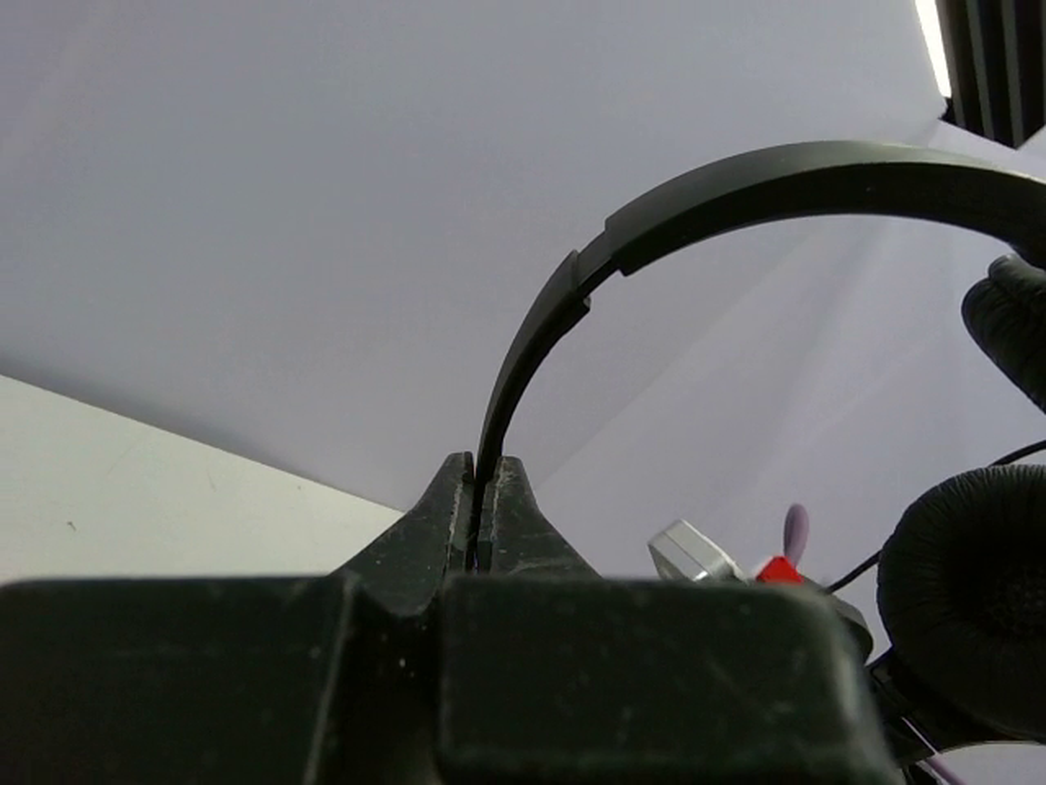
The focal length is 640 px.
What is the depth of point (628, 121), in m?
0.72
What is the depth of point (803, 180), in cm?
9.2
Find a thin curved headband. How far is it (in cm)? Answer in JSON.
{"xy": [811, 179], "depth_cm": 9.2}
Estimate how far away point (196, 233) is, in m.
0.63
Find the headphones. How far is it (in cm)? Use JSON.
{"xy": [960, 679], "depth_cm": 15.8}
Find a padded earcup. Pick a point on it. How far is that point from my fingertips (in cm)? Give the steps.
Where the fingertips would meet: pixel (487, 471), depth ≈ 14.9 cm
Padded earcup: pixel (965, 556), depth ≈ 16.4 cm
Forward = object depth - fingertip depth = 16.4 - 14.9 = 1.5 cm
Right of the fingertips ≈ 12.3 cm
Down from the fingertips ≈ 2.4 cm
Total distance = sqrt(forward^2 + right^2 + down^2) = sqrt(1.5^2 + 12.3^2 + 2.4^2) = 12.6 cm
